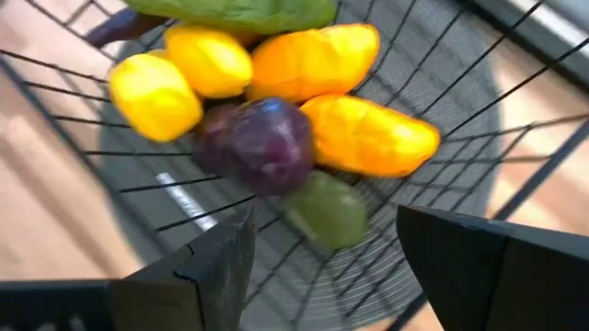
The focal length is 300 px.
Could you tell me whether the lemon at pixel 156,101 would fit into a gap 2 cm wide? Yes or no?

no

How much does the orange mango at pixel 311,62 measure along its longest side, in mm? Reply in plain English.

The maximum extent of the orange mango at pixel 311,62 is roughly 97 mm.

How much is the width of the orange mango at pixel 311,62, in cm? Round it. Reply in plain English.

The estimated width of the orange mango at pixel 311,62 is 5 cm.

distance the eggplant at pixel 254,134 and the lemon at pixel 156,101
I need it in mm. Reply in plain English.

The eggplant at pixel 254,134 and the lemon at pixel 156,101 sit about 69 mm from each other.

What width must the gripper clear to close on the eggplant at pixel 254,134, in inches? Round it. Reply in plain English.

The eggplant at pixel 254,134 measures 2 in across.

